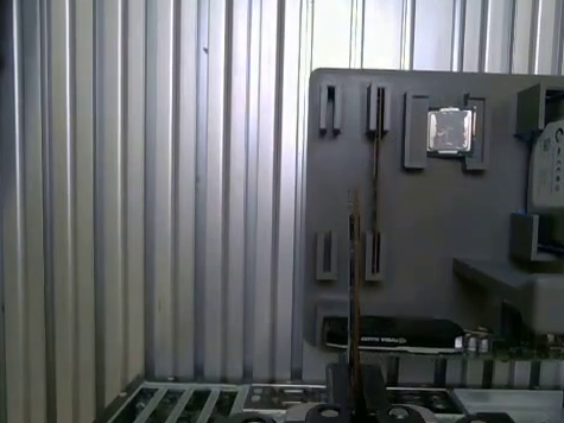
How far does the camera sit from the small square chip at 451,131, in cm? 34.3 centimeters
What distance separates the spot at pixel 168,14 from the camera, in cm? 36.8 centimeters
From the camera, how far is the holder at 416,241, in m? 0.356 meters
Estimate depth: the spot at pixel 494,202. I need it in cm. 35.1 centimeters
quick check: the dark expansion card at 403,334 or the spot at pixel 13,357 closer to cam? the dark expansion card at 403,334
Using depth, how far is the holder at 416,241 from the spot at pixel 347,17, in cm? 17.9 centimeters
